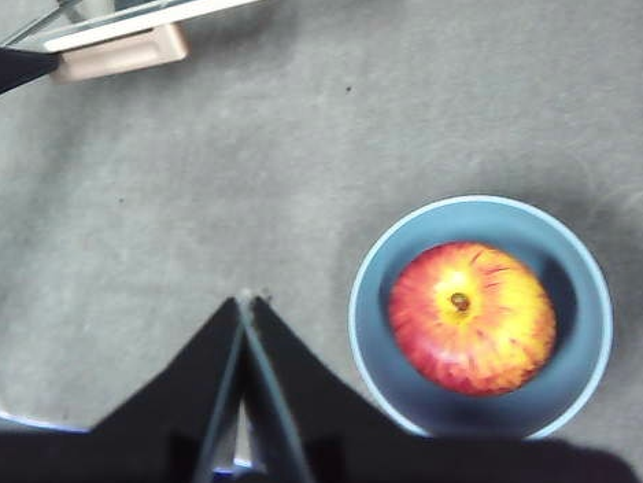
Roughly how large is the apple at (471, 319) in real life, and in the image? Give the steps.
Actual size ≈ 6.9 cm
Edges: (419, 371), (524, 267)
Size in pixels = √((524 - 419)² + (371 - 267)²) = 148 px
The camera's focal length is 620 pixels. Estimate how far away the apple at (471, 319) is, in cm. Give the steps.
Distance from the camera = focal length × actual size / size in pixels = 620 × 6.9 / 148 = 28.9 cm
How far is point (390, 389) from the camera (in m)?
0.314
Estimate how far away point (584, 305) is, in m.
0.295
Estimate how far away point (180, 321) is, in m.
0.459
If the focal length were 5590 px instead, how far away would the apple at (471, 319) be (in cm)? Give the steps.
Distance from the camera = focal length × actual size / size in pixels = 5590 × 6.9 / 148 = 260.6 cm
